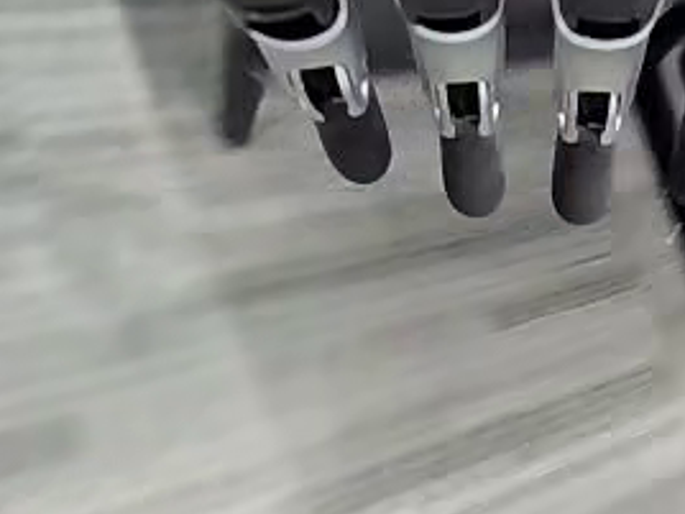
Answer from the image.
Prompt: Tell me how far into the scene pixel x=111, y=326 sits, measured from the camera.
1) 57.1cm
2) 31.0cm
Response: 1)

Prompt: Compute the depth of pixel x=251, y=180 in camera coordinates.
1) 32.4cm
2) 61.9cm
Response: 2)

Prompt: Figure out whether pixel x=486, y=21 or pixel x=635, y=448 is nearer the camera.
1) pixel x=486, y=21
2) pixel x=635, y=448
Response: 1)

Prompt: From the camera, how far is pixel x=24, y=85?
1) 18.3cm
2) 59.0cm
3) 10.2cm
4) 32.9cm
Response: 2)

Prompt: i need the depth for pixel x=259, y=88
1) 122.6cm
2) 63.6cm
Response: 2)

Prompt: What distance is pixel x=106, y=295 from the camera at?
1) 57.5cm
2) 33.2cm
Response: 1)

Prompt: What's the spatial distance between pixel x=635, y=448 and pixel x=24, y=85?
1) 23.4cm
2) 54.1cm
3) 35.6cm
4) 82.3cm
Response: 2)

